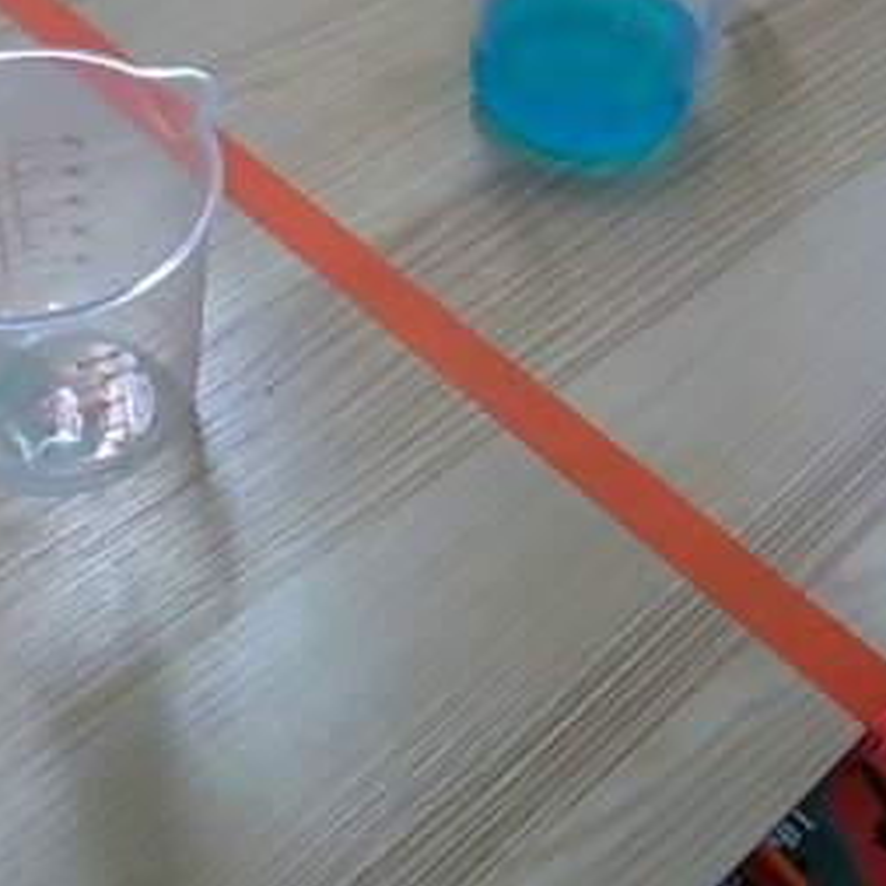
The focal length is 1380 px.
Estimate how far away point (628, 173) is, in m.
0.455
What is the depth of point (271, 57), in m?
0.487
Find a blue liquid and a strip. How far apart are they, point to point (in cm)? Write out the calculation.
Blue liquid: at (583, 57), depth: about 42.1 cm
Strip: at (779, 614), depth: about 35.6 cm
Offset in the image plane: about 16.8 cm
Depth offset = 42.1 - 35.6 = 6.5 cm
Total distance = sqrt(offset in the image plane^2 + depth offset^2) = sqrt(16.8^2 + 6.5^2) = 18.0 cm
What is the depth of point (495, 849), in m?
0.319
